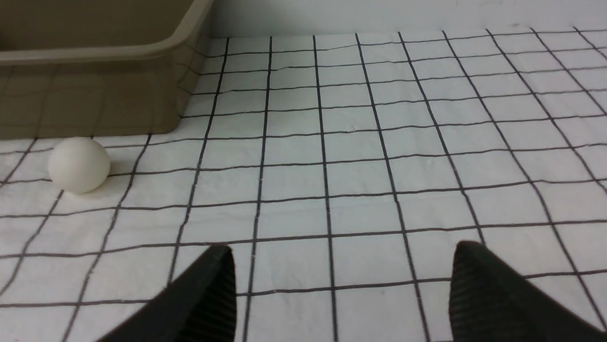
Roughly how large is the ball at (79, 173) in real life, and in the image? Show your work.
Actual span ~ 4.0 cm
Edges: (79, 137), (79, 194)
Span in pixels = 194 - 137 = 57 px
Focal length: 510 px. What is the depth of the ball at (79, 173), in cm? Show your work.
Distance = focal length * actual span / span in pixels = 510 * 4.0 / 57 = 35.8 cm
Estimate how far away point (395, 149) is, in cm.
39.7
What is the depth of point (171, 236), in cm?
32.8
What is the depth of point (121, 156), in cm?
40.2
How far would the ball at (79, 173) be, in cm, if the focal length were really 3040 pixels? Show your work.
Distance = focal length * actual span / span in pixels = 3040 * 4.0 / 57 = 213.3 cm
